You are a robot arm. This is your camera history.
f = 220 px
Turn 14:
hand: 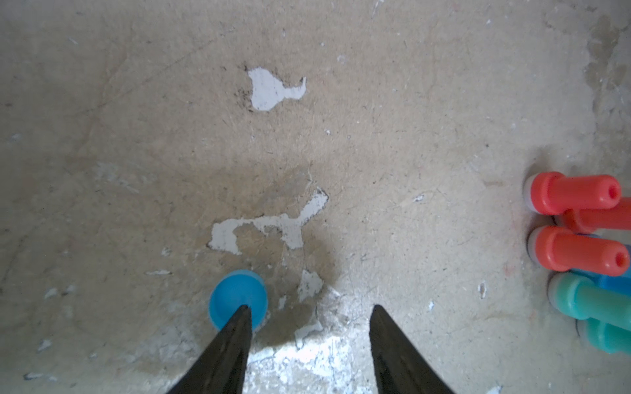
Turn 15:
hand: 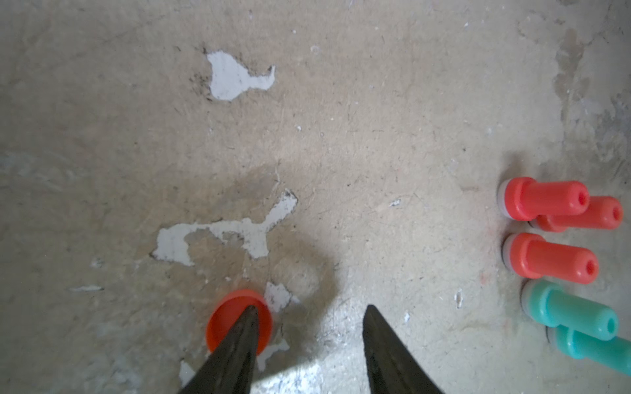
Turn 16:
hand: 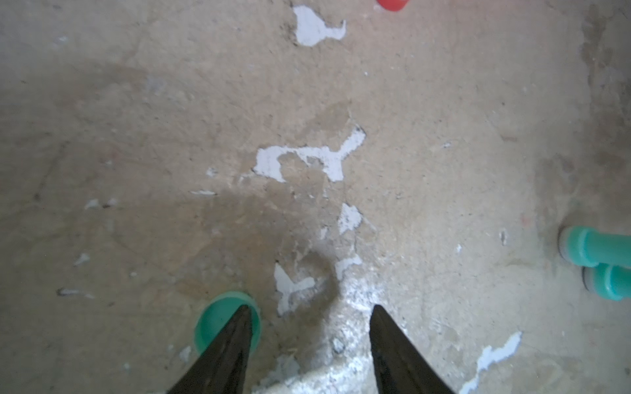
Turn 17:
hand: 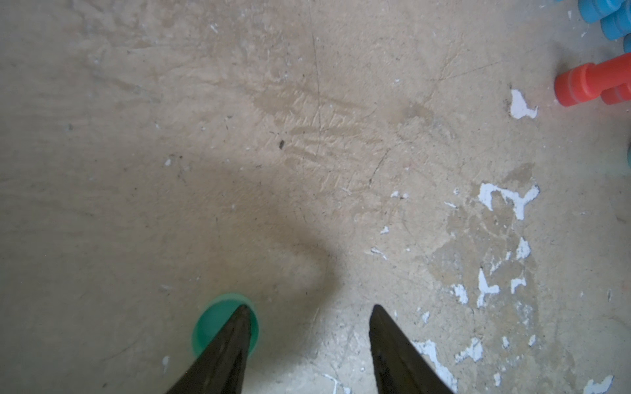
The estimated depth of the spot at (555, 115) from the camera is 176 mm.
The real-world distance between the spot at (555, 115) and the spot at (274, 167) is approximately 227 mm.
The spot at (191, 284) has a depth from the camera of 94 mm.
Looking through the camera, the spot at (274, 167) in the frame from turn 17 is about 107 mm away.
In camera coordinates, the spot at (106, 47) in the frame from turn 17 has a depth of 89 mm.
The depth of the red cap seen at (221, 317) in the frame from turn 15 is 92 mm.
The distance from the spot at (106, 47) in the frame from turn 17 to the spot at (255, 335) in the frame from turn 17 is 130 mm.
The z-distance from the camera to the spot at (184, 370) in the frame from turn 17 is 91 mm.
